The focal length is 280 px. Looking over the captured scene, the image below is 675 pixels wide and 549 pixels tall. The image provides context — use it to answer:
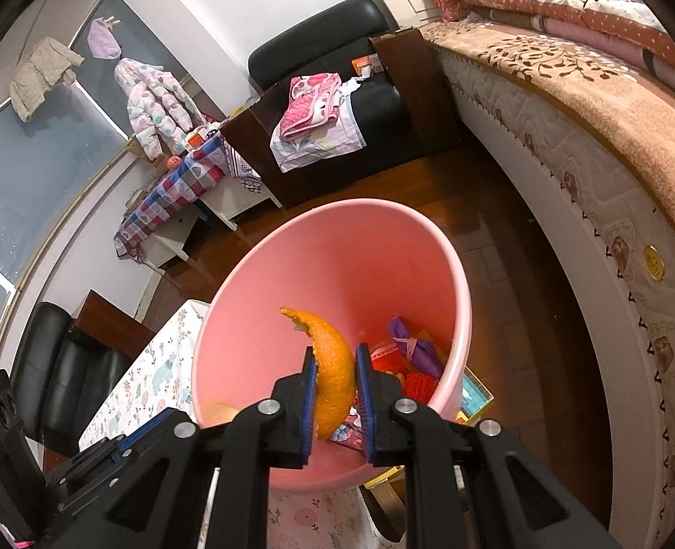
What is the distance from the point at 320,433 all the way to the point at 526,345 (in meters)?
0.611

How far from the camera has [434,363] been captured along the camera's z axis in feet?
0.981

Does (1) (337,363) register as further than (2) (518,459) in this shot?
Yes

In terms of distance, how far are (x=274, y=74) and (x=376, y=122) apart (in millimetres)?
770

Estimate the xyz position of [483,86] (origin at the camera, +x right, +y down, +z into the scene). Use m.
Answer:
(0.381, -0.493, 0.526)

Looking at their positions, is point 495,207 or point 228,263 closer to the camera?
point 495,207

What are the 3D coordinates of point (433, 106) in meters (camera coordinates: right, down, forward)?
(0.370, -0.652, 0.884)

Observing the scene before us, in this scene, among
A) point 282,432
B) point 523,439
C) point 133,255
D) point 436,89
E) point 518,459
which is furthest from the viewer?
point 133,255

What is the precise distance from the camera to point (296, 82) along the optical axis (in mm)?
1084

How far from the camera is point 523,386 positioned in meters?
0.472

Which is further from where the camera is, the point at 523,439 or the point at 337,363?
the point at 523,439

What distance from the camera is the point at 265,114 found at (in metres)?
1.046

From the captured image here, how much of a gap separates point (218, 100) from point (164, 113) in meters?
0.402

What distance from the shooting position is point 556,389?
42.2 centimetres

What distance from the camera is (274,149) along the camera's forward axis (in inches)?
41.61

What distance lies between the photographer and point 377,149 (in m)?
1.058

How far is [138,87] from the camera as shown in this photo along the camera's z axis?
3.298 feet

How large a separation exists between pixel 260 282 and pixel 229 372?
0.094 meters

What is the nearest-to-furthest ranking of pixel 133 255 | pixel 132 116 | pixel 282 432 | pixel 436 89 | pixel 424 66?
pixel 282 432, pixel 424 66, pixel 436 89, pixel 132 116, pixel 133 255

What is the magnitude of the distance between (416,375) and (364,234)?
0.155 m

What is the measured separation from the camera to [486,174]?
33.82 inches

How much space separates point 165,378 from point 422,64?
44.68 inches

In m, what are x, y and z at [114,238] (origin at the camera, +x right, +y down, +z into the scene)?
(-1.660, -0.282, 1.564)
